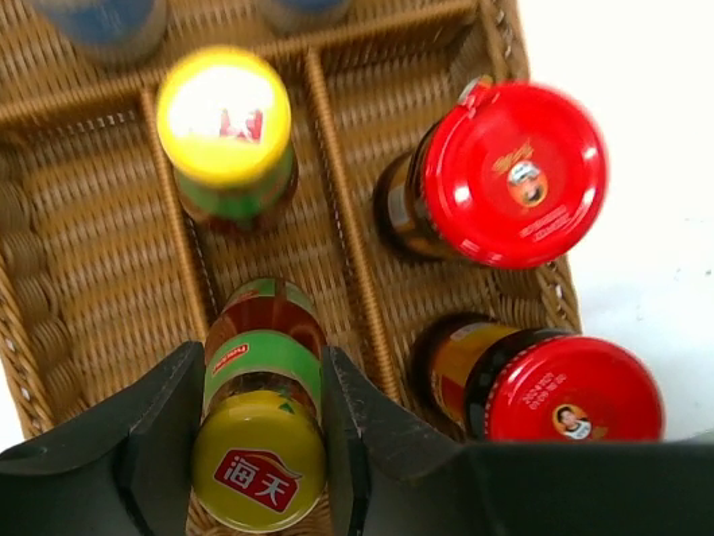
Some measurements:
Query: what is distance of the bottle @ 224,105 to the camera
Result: The depth of the bottle @ 224,105 is 12.7 cm.
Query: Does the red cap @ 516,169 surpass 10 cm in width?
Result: no
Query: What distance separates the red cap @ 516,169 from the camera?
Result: Looking through the camera, the red cap @ 516,169 is about 18.4 cm away.
